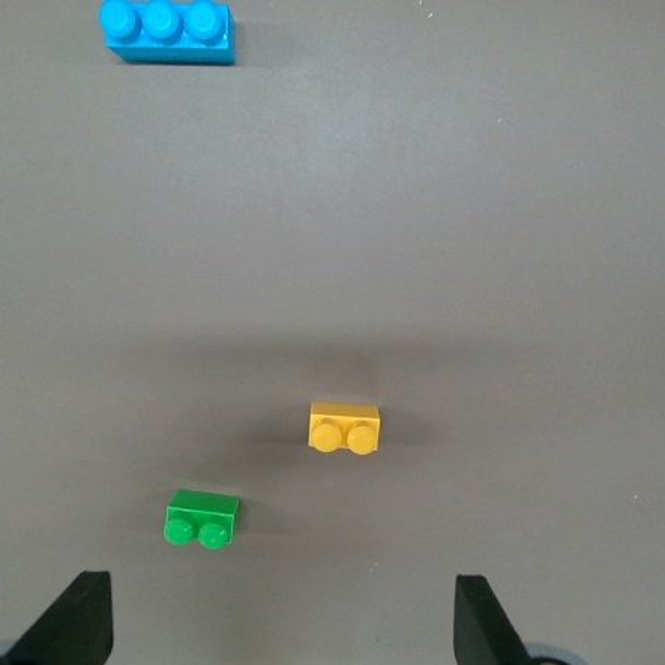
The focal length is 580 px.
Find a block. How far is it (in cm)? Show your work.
Pixel: (159, 30)
Endpoints: (104, 32), (233, 32)
Size in pixels = 233 - 104 = 129 px
Physical size ≈ 9.7 cm
Depth = focal length · physical size / size in pixels = 580 · 9.7 / 129 = 43.6 cm
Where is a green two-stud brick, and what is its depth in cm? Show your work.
Pixel: (206, 517)
Endpoints: (167, 515), (234, 524)
Size in pixels = √((234 - 167)² + (524 - 515)²) = 68 px
Physical size ≈ 6.2 cm
Depth = focal length · physical size / size in pixels = 580 · 6.2 / 68 = 52.9 cm
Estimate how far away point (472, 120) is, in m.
0.493
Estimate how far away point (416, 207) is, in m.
0.510
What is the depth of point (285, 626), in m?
0.614
